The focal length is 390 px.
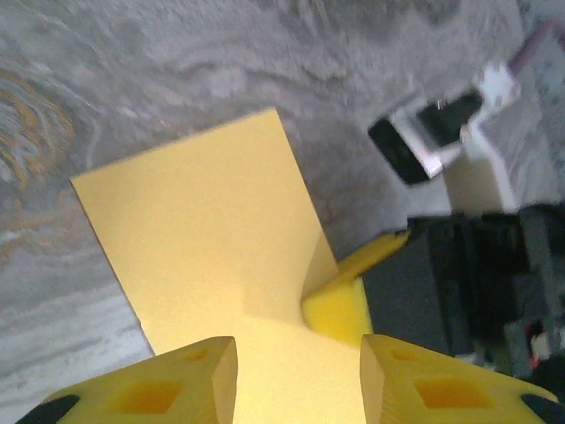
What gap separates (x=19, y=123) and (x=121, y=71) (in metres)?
0.046

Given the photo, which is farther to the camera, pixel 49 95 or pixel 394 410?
pixel 49 95

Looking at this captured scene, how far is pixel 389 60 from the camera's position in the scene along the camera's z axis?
0.292m

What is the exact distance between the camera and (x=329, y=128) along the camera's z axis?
0.246 m

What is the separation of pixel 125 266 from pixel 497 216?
16.1cm

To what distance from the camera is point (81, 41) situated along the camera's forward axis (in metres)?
0.159

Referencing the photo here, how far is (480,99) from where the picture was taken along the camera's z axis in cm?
17.3

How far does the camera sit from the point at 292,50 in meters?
0.231

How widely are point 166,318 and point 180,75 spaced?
11.3 centimetres

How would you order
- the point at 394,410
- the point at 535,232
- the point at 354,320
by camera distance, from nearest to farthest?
the point at 394,410, the point at 535,232, the point at 354,320

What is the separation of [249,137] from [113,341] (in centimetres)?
10.5

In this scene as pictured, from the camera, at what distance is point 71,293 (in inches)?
5.98

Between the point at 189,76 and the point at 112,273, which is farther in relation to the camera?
the point at 189,76

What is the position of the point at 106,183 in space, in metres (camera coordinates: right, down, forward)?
(-0.073, -0.012, 0.162)

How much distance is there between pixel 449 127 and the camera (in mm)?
179

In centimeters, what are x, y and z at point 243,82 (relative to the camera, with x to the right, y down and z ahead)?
(-2.1, -6.9, 20.8)

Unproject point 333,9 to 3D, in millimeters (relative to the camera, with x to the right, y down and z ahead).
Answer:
(34, -134, 256)

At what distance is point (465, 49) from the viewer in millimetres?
373

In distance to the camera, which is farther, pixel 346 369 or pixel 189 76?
pixel 346 369

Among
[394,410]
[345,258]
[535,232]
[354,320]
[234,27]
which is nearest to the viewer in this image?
[394,410]

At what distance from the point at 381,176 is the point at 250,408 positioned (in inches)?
6.75

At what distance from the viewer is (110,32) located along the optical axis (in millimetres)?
166

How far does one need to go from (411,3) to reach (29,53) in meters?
0.284
